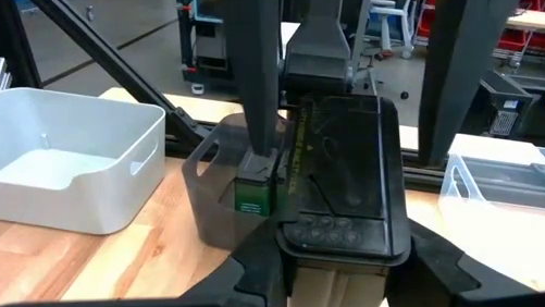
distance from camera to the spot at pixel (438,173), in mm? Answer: 442 millimetres
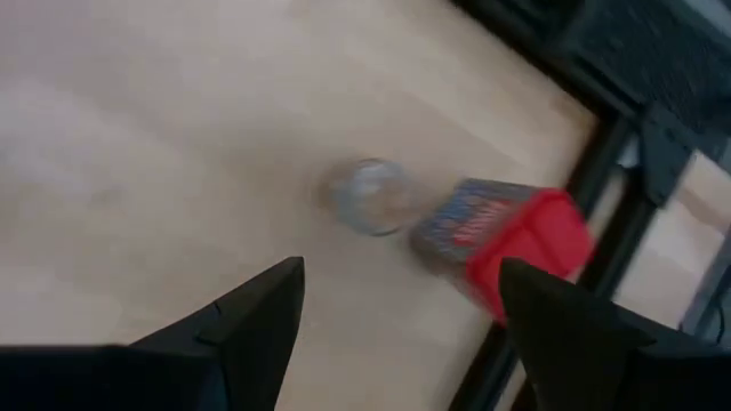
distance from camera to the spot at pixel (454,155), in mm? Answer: 250 millimetres
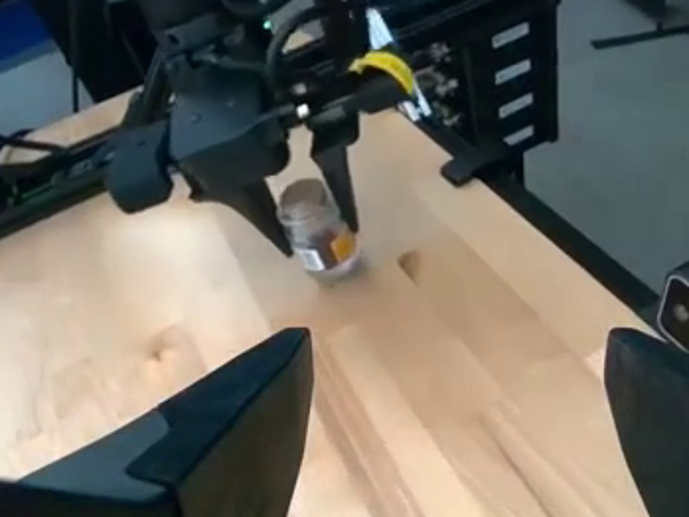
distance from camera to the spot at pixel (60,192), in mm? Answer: 585 millimetres
